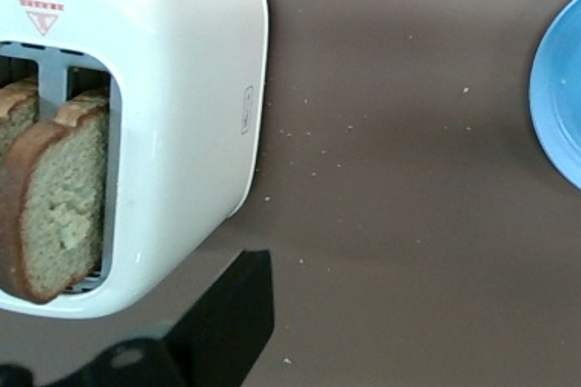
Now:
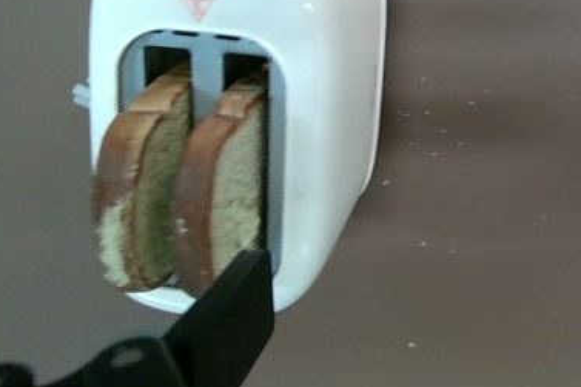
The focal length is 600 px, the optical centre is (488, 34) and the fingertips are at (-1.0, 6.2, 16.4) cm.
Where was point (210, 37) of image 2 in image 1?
[55, 51]
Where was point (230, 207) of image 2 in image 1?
[53, 209]
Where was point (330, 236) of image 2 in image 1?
[176, 245]
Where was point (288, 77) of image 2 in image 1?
[124, 92]
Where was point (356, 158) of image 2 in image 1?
[219, 171]
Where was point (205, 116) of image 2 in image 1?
[39, 123]
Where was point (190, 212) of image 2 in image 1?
[2, 211]
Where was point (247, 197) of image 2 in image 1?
[80, 201]
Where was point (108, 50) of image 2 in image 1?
out of view
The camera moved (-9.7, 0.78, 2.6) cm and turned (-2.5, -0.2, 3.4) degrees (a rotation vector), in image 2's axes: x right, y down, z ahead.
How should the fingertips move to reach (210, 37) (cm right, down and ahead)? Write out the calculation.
Match in image 1: (55, 51)
Lens distortion: small
Corrected for the turn = (55, 51) rotated by (2.5, 0.2, -3.4) degrees = (60, 50)
Disparity in x = 60 − 210 = -150 px
Pixels from centre = 60 − 488 = -428 px
Depth = (focal length × move right − pixels from centre × move ahead) ÷ disparity = (600 × (-9.7) − (-428) × 2.6) ÷ (-150) = (-5820 − (-1112.8)) ÷ (-150) = -4707.2 ÷ (-150) = 31.4 cm
Right of the camera ≈ -14.7 cm
Down from the camera ≈ 0.2 cm
Offset = (right, down, depth) − fingertips = (-14.7, 0.2, 31.4) − (-1.0, 6.2, 16.4) = (-13.7, -6.0, 15.0) cm
Between the fingers? no
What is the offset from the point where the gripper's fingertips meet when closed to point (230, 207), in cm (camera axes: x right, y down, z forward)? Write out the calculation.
Match in image 1: (53, 209)
Lens distortion: small
Corrected for the turn = (53, 209) rotated by (2.5, 0.2, -3.4) degrees = (72, 205)
Disparity in x = 72 − 230 = -158 px
Pixels from centre = 72 − 488 = -416 px
Depth = (focal length × move right − pixels from centre × move ahead) ÷ disparity = (600 × (-9.7) − (-416) × 2.6) ÷ (-158) = (-5820 − (-1081.6)) ÷ (-158) = -4738.4 ÷ (-158) = 30.0 cm
Right of the camera ≈ -13.1 cm
Down from the camera ≈ 8.7 cm
Offset = (right, down, depth) − fingertips = (-13.1, 8.7, 30.0) − (-1.0, 6.2, 16.4) = (-12.1, 2.5, 13.6) cm
Between the fingers? no
